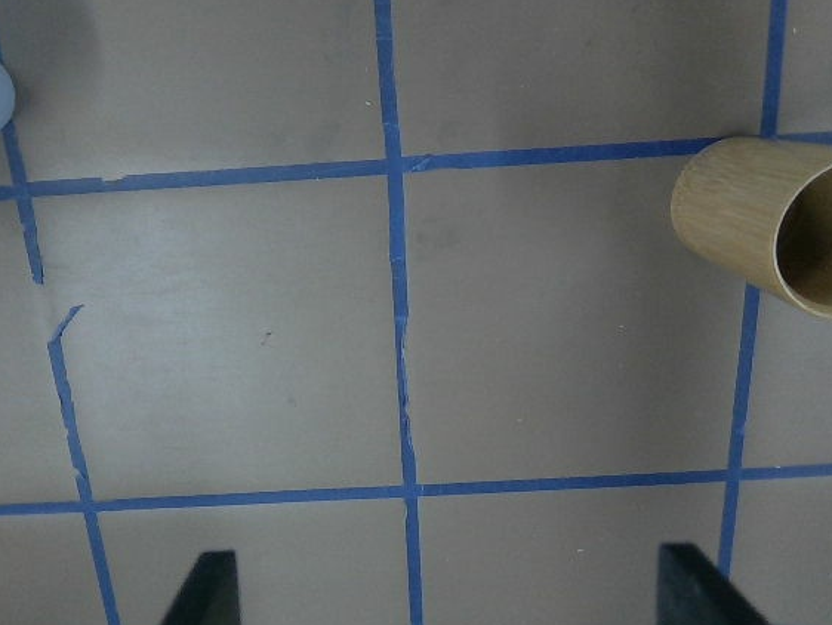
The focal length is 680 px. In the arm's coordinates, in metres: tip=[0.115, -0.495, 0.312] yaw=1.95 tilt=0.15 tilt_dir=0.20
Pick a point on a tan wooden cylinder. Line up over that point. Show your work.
Tan wooden cylinder: pixel (769, 209)
Spot straight below the gripper: (423, 289)
Gap right in the picture: about 0.164 m
Gap up in the picture: about 0.064 m
Picture right, in the arm's axes = (cos(yaw), sin(yaw)) = (cos(1.95), sin(1.95)) = (-0.370, 0.929)
Picture up, in the arm's axes = (-sin(yaw), cos(yaw)) = (-0.929, -0.370)
Move = gap right * picture right + gap up * picture up = 0.164 * (-0.370, 0.929) + 0.064 * (-0.929, -0.370) = (-0.120, 0.129) m
Goal = tip + move = (0.115, -0.495) + (-0.120, 0.129) = (-0.005, -0.366) m
Distance to move = sqrt((-0.120)^2 + 0.129^2) = 0.176 m
Lined up to begin with (within 0.02 m)? 0.176 >= 0.02, so no
